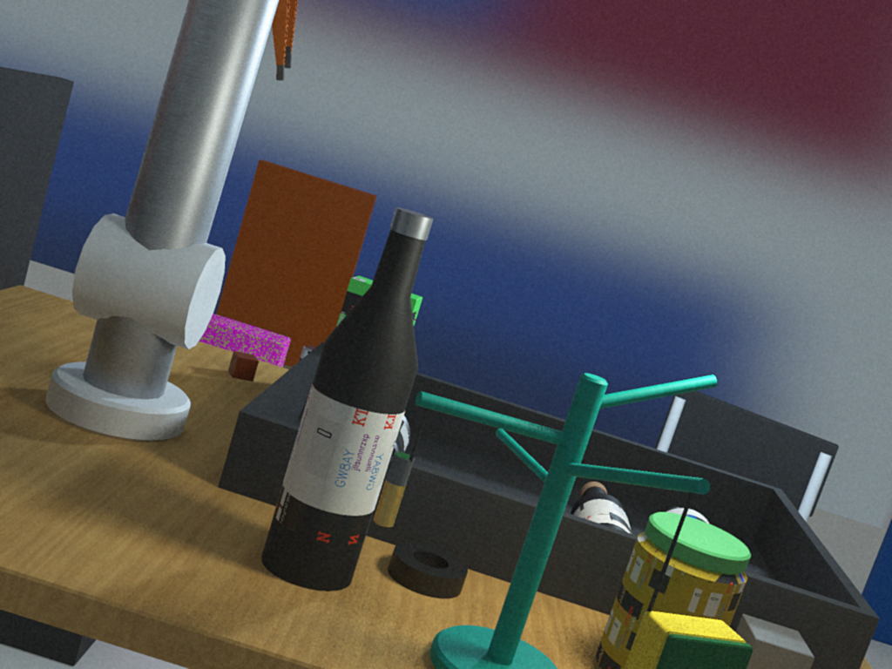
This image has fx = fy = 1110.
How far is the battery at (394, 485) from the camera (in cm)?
77.4
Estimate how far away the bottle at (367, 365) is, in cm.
86.0
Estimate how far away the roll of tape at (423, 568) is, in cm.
93.5
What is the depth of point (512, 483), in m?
1.308
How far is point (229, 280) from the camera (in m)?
4.494
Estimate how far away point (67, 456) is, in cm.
98.1
